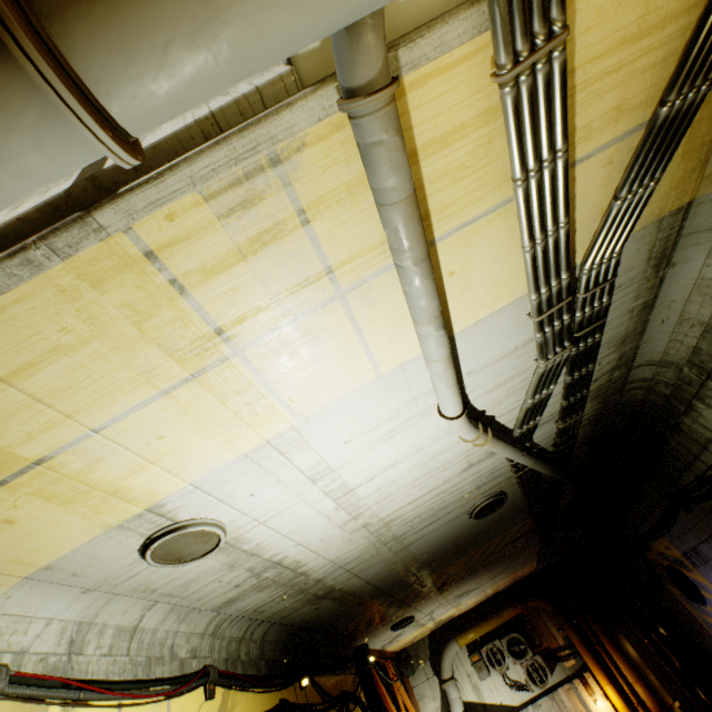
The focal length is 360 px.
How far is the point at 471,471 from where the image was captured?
565 centimetres

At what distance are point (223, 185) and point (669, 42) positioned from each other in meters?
3.07

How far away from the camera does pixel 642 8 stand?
85.4 inches

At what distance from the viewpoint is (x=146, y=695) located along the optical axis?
4.10 metres

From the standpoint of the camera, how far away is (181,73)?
1.21 meters

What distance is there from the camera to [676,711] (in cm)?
1073

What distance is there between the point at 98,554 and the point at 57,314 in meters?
2.78

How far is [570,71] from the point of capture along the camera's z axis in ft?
7.38

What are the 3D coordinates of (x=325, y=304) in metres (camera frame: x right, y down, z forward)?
(-0.23, -0.39, 2.66)

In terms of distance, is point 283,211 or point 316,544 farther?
point 316,544

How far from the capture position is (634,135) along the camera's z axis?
274 centimetres

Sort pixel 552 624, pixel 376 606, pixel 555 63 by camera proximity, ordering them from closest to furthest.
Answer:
pixel 555 63 < pixel 376 606 < pixel 552 624

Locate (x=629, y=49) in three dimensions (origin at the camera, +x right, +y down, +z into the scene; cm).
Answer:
(176, -198, 230)

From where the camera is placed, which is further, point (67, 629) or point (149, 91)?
point (67, 629)

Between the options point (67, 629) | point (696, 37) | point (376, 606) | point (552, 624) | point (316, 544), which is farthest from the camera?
point (552, 624)

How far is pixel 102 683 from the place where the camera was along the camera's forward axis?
12.4ft

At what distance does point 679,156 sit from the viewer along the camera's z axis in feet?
10.0

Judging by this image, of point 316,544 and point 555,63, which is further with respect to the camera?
point 316,544

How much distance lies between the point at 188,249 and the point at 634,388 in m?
6.87

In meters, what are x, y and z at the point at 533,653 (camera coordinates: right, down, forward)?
(6.57, 11.01, 13.17)

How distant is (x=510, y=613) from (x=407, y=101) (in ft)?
56.1

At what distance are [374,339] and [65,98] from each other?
234cm

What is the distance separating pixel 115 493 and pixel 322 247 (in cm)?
275
